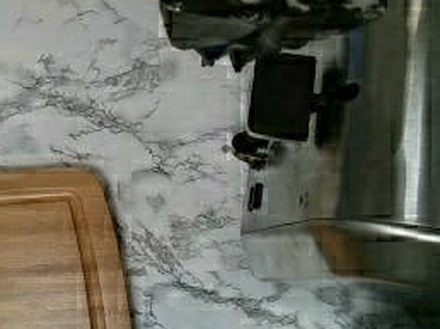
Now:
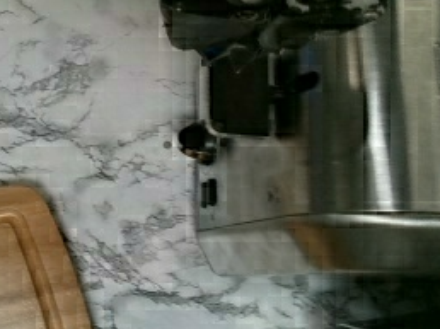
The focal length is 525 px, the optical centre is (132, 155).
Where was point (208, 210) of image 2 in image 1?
[253, 213]
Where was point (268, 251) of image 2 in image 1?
[295, 254]
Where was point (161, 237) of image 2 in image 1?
[208, 236]
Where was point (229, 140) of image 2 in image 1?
[277, 146]
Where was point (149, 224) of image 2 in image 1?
[198, 222]
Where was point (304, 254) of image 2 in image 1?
[326, 259]
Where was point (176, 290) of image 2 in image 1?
[216, 289]
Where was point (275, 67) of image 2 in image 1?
[322, 78]
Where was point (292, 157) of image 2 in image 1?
[325, 164]
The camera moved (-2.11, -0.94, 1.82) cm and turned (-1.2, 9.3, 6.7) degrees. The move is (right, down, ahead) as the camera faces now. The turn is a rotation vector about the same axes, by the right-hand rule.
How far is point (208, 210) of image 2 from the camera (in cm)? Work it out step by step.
Same point in image 1: (253, 213)
Lens distortion: small
Without the rotation = (253, 213) rotated by (1.2, -9.3, -6.7) degrees = (171, 191)
Shift in x = 171 - 208 = -37 px
Pixels from centre = 171 - 132 = 39 px
Depth = (focal length * move right - pixels from centre * move ahead) / shift = (525 * (-2.11) - 39 * 1.82) / (-37) = (-1107.75 - 70.98) / (-37) = -1178.73 / (-37) = 31.9 cm
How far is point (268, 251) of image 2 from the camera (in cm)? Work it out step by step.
Same point in image 1: (295, 254)
Lens distortion: small
Without the rotation = (295, 254) rotated by (1.2, -9.3, -6.7) degrees = (214, 225)
Shift in x = 214 - 268 = -54 px
Pixels from centre = 214 - 132 = 82 px
Depth = (focal length * move right - pixels from centre * move ahead) / shift = (525 * (-2.11) - 82 * 1.82) / (-54) = (-1107.75 - 149.24) / (-54) = -1256.99 / (-54) = 23.3 cm
